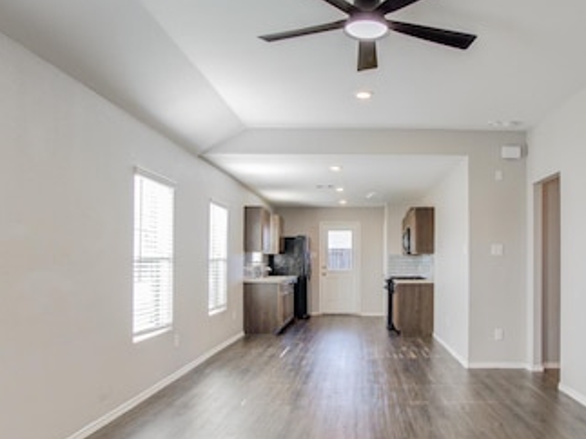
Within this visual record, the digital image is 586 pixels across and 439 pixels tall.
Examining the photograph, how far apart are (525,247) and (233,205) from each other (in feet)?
13.8

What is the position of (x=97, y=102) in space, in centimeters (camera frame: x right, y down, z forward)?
(-135, -82, 376)

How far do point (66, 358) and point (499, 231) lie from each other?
165 inches

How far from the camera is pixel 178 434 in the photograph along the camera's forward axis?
335 centimetres

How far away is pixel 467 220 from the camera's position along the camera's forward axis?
203 inches

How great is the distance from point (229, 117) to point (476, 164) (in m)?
2.69

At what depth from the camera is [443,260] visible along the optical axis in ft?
22.4

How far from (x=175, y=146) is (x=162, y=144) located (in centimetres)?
31

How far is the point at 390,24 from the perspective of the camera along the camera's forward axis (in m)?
2.51

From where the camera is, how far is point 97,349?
361 cm

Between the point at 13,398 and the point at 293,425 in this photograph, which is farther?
the point at 293,425

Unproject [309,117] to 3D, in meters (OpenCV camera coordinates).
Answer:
(0.21, -1.04, 4.99)

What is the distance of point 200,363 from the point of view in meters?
5.60

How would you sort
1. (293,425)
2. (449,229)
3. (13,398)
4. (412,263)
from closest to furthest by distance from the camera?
(13,398) → (293,425) → (449,229) → (412,263)

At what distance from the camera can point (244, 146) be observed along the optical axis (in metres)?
5.58

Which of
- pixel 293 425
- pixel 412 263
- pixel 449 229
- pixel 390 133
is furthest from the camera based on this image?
pixel 412 263

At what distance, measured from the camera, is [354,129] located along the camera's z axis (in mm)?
5363

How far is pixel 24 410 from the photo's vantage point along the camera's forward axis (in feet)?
9.35

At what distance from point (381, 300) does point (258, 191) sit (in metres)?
3.87

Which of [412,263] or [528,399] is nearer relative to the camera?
[528,399]

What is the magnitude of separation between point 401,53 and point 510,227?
2.63 meters

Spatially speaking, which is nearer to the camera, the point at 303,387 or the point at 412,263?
the point at 303,387

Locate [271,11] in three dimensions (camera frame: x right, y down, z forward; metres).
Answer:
(-0.09, -1.20, 2.92)
